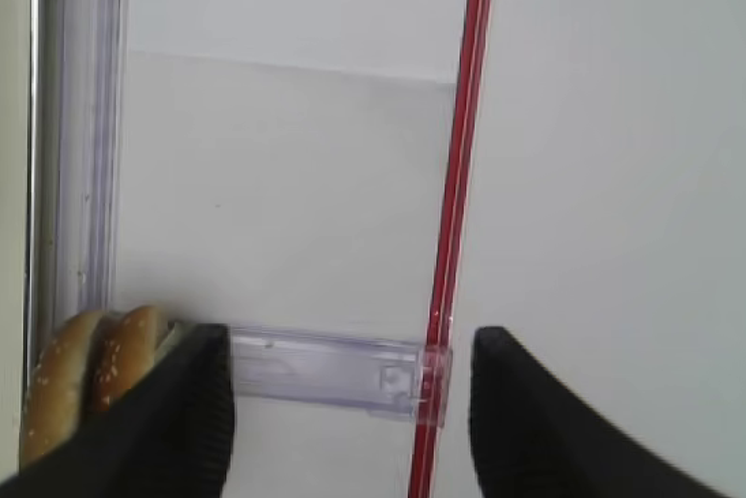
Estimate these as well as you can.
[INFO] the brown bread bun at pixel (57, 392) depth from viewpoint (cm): 24.2
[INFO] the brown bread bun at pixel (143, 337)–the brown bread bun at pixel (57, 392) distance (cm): 3.4
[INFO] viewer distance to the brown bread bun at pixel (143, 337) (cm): 25.8
